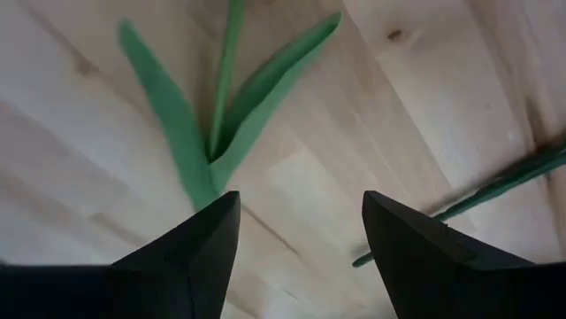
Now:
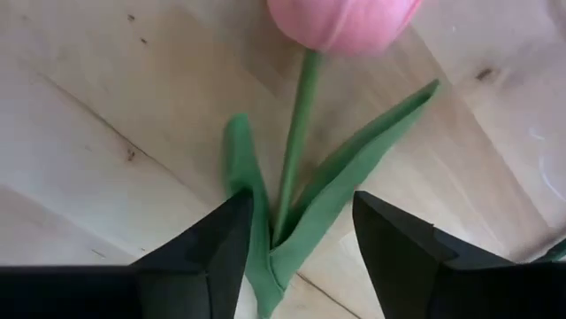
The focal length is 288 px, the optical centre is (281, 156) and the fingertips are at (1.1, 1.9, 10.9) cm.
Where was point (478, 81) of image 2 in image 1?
[390, 42]
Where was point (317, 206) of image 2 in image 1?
[247, 125]
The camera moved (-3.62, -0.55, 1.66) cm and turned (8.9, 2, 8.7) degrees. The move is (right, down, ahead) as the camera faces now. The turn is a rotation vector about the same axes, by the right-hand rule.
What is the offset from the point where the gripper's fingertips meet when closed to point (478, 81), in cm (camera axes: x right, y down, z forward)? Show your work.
Match in image 1: (390, 42)
Lens distortion: small
Corrected for the turn = (390, 42) rotated by (-8.9, -2, -8.7) degrees = (360, 79)
Shift in x = 360 − 478 = -118 px
Pixels from centre = 360 − 281 = 79 px
Depth = (focal length × move right − pixels from centre × move ahead) ÷ shift = (288 × (-3.62) − 79 × 1.66) ÷ (-118) = (-1042.56 − 131.14) ÷ (-118) = -1173.7 ÷ (-118) = 9.9 cm
Right of the camera = (x − centre x) × depth ÷ focal length = (478 − 281) × 9.9 ÷ 288 = 6.8 cm
Down from the camera = (y − centre y) × depth ÷ focal length = (81 − 156) × 9.9 ÷ 288 = -2.6 cm
Offset = (right, down, depth) − fingertips = (6.8, -2.6, 9.9) − (1.1, 1.9, 10.9) = (5.7, -4.5, -1.0) cm
Between the fingers? no
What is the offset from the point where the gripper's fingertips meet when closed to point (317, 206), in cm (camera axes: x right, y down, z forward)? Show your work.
Match in image 1: (247, 125)
Lens distortion: small
Corrected for the turn = (247, 125) rotated by (-8.9, -2, -8.7) degrees = (236, 176)
Shift in x = 236 − 317 = -81 px
Pixels from centre = 236 − 281 = -45 px
Depth = (focal length × move right − pixels from centre × move ahead) ÷ shift = (288 × (-3.62) − (-45) × 1.66) ÷ (-81) = (-1042.56 − (-74.7)) ÷ (-81) = -967.86 ÷ (-81) = 11.9 cm
Right of the camera = (x − centre x) × depth ÷ focal length = (317 − 281) × 11.9 ÷ 288 = 1.5 cm
Down from the camera = (y − centre y) × depth ÷ focal length = (206 − 156) × 11.9 ÷ 288 = 2.1 cm
Offset = (right, down, depth) − fingertips = (1.5, 2.1, 11.9) − (1.1, 1.9, 10.9) = (0.4, 0.2, 1.0) cm
Between the fingers? maybe
